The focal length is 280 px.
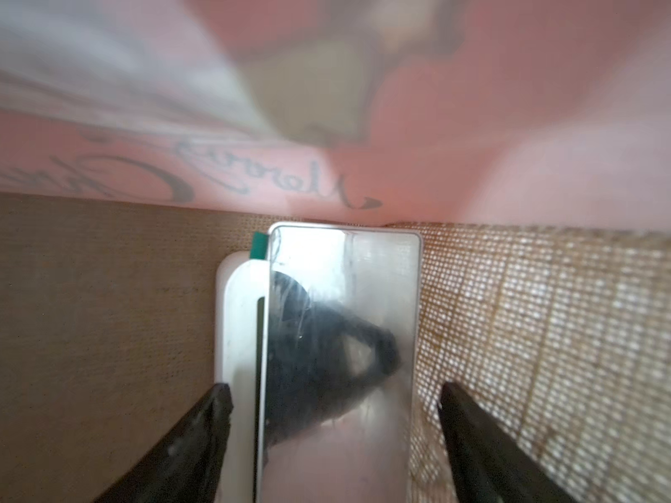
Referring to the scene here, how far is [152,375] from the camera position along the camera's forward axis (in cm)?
13.1

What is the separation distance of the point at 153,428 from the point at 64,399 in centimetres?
3.7

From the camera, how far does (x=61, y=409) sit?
0.117 meters

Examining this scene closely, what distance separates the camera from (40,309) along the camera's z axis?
0.111 meters

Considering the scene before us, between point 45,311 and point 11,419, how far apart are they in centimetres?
4.0

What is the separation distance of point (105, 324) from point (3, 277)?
36 millimetres

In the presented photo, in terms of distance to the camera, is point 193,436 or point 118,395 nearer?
point 193,436

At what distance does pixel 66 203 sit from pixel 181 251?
0.145 ft

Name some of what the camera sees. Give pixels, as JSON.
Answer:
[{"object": "alarm clock", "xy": [334, 322]}]

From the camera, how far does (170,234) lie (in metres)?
0.128

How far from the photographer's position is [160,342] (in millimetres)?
131

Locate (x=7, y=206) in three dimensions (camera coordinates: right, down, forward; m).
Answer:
(-0.122, -0.015, 0.103)

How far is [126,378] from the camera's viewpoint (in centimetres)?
12.6

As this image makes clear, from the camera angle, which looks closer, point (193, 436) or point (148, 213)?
point (193, 436)

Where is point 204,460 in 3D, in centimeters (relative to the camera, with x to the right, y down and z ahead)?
(-3.6, 5.3, 7.9)

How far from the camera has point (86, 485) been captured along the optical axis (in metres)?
0.123

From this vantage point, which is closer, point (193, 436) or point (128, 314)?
point (193, 436)

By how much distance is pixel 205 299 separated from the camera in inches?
5.41
